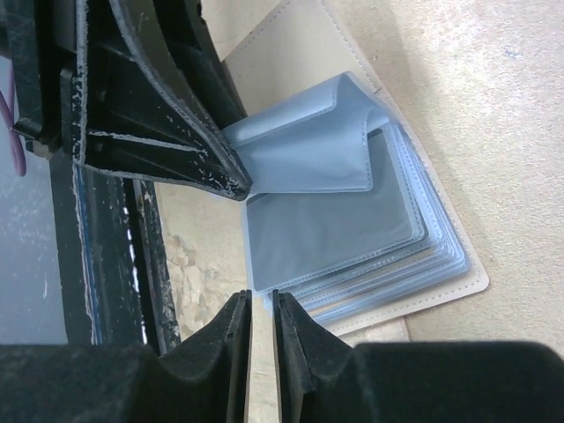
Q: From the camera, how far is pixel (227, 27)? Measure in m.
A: 0.257 m
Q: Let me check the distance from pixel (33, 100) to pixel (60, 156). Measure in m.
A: 0.251 m
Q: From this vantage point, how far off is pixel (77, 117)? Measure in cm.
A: 15.0 cm
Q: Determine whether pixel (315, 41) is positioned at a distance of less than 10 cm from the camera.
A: no
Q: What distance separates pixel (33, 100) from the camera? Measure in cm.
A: 14.5 cm
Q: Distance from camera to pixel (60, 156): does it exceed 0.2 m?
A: yes
